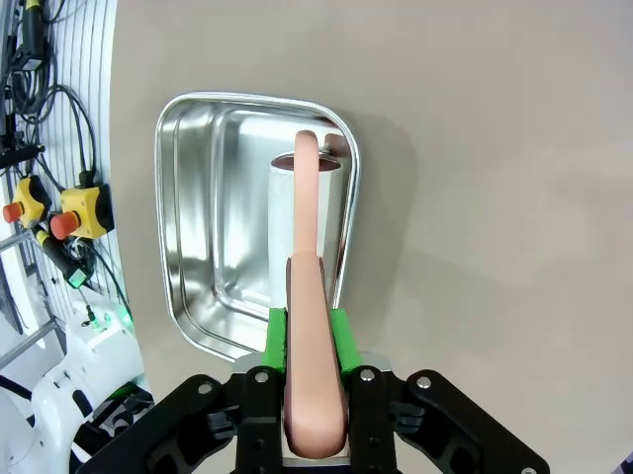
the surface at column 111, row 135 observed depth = 28.6 cm
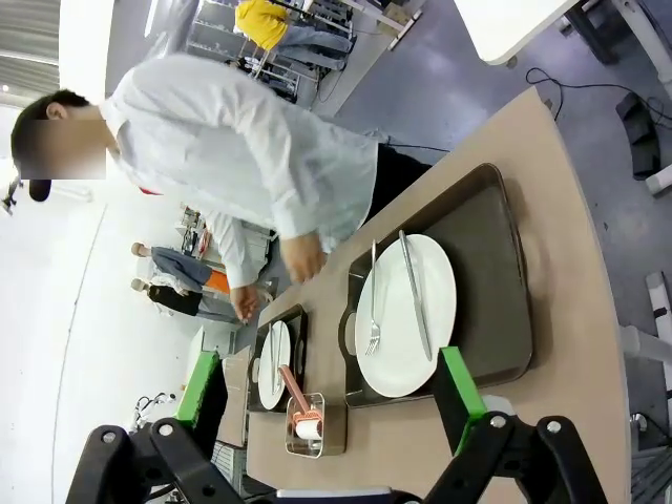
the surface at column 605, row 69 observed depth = 108.3 cm
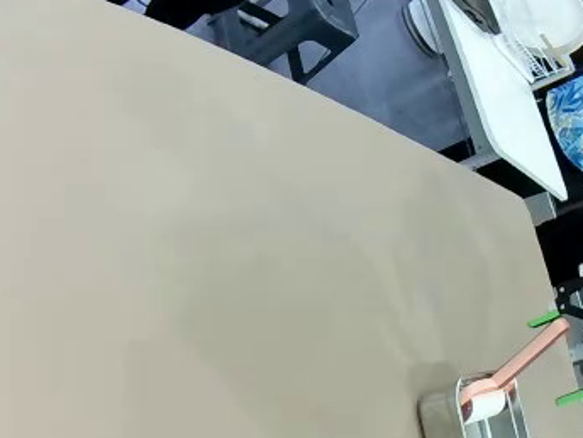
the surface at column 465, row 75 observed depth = 130.2 cm
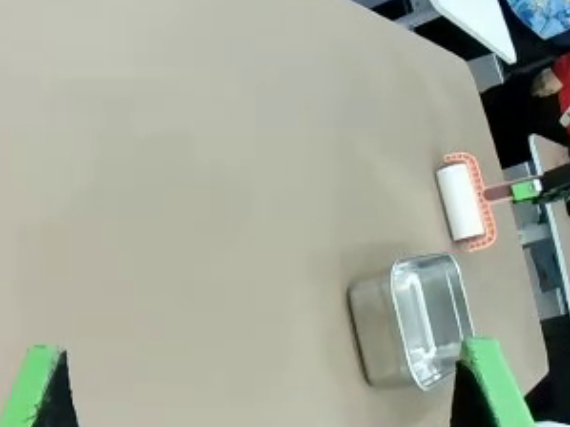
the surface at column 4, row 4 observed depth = 41.0 cm
